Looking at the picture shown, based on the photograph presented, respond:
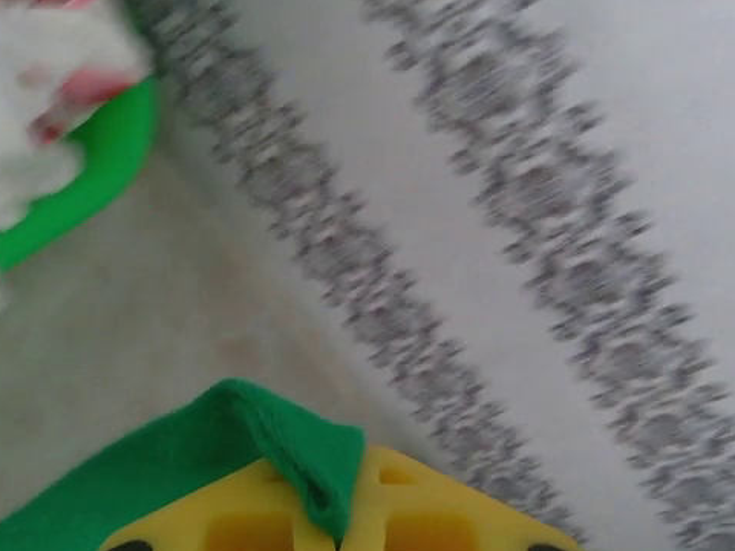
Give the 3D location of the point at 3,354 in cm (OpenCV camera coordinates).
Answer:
(-17.4, 3.8, 27.7)

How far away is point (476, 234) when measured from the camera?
32.5 centimetres

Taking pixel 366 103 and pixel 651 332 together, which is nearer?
pixel 366 103

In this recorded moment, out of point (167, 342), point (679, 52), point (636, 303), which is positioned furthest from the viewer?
point (167, 342)

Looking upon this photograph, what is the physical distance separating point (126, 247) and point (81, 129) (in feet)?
0.374

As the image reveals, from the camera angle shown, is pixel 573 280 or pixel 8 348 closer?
pixel 8 348

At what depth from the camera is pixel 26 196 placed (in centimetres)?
20.2

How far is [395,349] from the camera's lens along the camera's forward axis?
0.415 m

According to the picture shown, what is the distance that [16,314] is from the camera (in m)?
0.285

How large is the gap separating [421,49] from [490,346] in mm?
189

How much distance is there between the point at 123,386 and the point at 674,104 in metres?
0.296

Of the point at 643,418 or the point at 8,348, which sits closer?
the point at 8,348

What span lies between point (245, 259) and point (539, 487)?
27.4cm

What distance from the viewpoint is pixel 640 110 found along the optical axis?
0.251 meters

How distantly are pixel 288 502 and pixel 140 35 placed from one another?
0.314 metres

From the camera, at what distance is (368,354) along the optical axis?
1.405 ft

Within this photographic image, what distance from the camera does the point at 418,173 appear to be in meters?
0.313

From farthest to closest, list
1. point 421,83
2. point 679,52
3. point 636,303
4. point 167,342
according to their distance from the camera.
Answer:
1. point 167,342
2. point 636,303
3. point 421,83
4. point 679,52

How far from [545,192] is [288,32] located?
146mm

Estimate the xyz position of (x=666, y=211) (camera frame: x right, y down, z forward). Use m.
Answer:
(0.135, -0.029, 0.277)

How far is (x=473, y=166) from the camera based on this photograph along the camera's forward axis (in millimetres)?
298

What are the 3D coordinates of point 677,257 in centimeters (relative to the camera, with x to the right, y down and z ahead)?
(14.6, -0.8, 29.1)

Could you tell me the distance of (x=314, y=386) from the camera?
0.432 m
